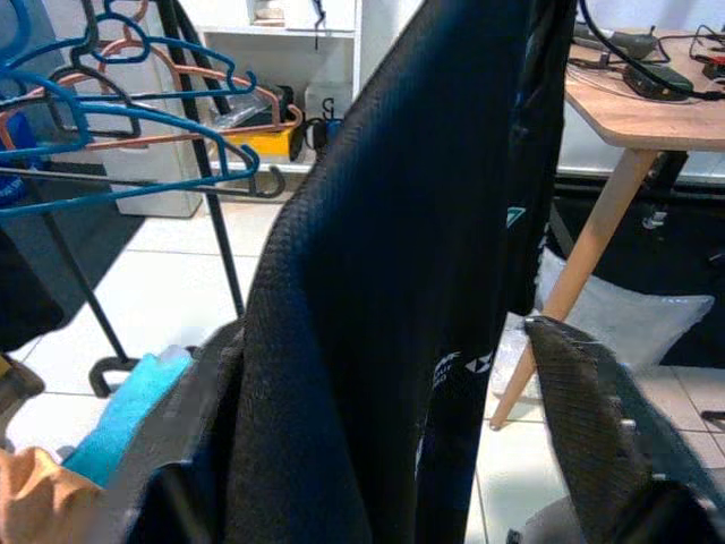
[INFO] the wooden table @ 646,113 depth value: 62.5 centimeters
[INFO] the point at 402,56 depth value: 9.2 centimeters
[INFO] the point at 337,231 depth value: 7.5 centimeters
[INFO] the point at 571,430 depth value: 8.5 centimeters
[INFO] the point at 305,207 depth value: 7.2 centimeters
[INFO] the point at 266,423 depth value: 6.6 centimeters
